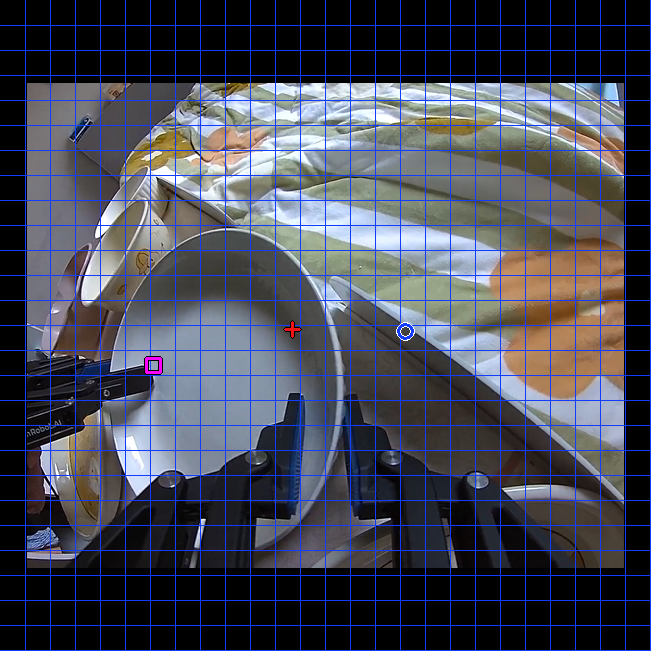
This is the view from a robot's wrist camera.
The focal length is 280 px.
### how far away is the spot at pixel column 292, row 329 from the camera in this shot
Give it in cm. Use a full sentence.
The estimated depth of the spot at pixel column 292, row 329 from the camera is 14cm.

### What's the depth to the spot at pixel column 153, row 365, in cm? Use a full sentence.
Measured from the camera, the spot at pixel column 153, row 365 is 16cm away.

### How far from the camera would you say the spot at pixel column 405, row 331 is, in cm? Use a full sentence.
The spot at pixel column 405, row 331 appears at a camera distance of 10cm.

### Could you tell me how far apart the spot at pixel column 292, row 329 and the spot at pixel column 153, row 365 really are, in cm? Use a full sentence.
A straight line from the spot at pixel column 292, row 329 to the spot at pixel column 153, row 365 would be 11cm long.

